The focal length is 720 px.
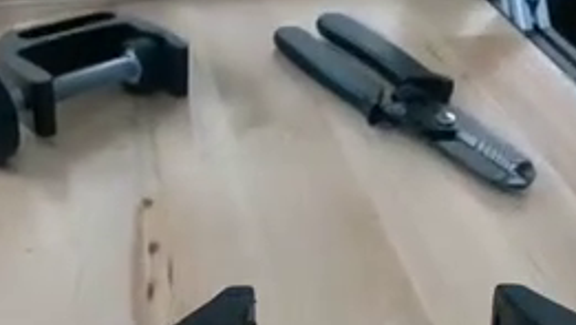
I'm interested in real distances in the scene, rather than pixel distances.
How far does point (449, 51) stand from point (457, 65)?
1.7 cm

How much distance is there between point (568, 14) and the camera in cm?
52.2

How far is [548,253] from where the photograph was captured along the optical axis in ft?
0.854

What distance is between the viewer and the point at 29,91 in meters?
0.295

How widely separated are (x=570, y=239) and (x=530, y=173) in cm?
3.4

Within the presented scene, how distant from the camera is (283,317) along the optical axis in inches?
9.14

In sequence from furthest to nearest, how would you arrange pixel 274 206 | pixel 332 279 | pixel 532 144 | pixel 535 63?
pixel 535 63 → pixel 532 144 → pixel 274 206 → pixel 332 279

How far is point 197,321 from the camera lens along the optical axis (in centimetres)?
8.9

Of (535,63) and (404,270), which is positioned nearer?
(404,270)

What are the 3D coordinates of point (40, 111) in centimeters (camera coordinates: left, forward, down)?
(10.1, 29.8, -2.1)

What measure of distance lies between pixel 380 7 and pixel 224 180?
0.194m

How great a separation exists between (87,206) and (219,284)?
0.066 metres

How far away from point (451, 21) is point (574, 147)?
134 mm

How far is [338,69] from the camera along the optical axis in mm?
349

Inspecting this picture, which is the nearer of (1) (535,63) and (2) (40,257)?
(2) (40,257)

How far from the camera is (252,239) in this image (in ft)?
0.861

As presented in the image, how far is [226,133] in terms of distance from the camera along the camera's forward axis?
0.319 metres

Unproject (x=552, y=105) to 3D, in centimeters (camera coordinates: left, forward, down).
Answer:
(-13.1, 34.8, -2.8)

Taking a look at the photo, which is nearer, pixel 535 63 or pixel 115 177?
pixel 115 177

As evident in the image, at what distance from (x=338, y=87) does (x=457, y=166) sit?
0.236 feet

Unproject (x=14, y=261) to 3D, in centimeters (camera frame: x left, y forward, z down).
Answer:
(9.4, 24.9, 3.4)

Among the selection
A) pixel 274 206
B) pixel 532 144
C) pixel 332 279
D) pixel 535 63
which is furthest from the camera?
pixel 535 63

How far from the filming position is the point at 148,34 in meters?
0.335
